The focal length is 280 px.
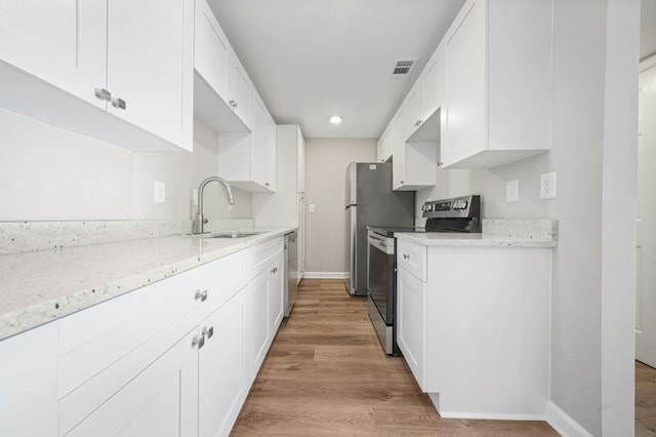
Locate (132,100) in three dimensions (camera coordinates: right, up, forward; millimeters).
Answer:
(-659, 400, 953)

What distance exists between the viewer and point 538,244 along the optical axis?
1.31 m

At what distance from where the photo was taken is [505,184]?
1.67 metres

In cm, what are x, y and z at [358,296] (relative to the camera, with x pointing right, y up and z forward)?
(37, -96, 345)

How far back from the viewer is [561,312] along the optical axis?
4.14ft

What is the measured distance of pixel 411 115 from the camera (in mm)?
2486

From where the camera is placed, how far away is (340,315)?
9.02ft

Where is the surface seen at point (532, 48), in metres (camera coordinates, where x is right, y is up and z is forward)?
(0.97, 0.80, 1.33)

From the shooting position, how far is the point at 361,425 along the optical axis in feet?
4.25

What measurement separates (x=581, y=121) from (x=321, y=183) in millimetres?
3495

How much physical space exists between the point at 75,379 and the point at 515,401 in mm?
1666

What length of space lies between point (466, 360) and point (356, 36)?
2082mm

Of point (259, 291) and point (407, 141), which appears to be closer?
point (259, 291)

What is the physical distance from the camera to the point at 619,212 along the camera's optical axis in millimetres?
1062

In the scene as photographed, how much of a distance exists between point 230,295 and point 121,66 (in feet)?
2.87

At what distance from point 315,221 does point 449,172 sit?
239 cm

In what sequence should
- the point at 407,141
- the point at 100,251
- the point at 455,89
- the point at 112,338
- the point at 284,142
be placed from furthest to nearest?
the point at 284,142 → the point at 407,141 → the point at 455,89 → the point at 100,251 → the point at 112,338

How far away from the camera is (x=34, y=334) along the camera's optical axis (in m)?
0.39

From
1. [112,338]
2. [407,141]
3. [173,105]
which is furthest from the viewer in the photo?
[407,141]

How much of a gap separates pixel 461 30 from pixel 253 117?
1663mm

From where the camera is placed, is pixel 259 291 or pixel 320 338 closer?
pixel 259 291

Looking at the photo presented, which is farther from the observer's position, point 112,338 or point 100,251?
point 100,251

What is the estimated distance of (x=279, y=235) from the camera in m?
2.18
